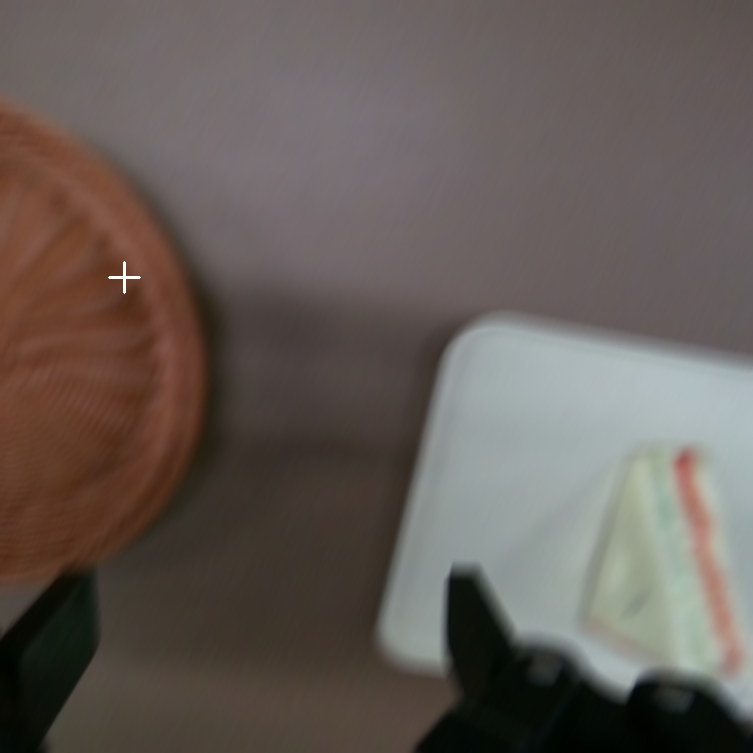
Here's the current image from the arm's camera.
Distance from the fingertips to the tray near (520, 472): two hundred ninety-eight millimetres.
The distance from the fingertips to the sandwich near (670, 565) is three hundred nine millimetres.
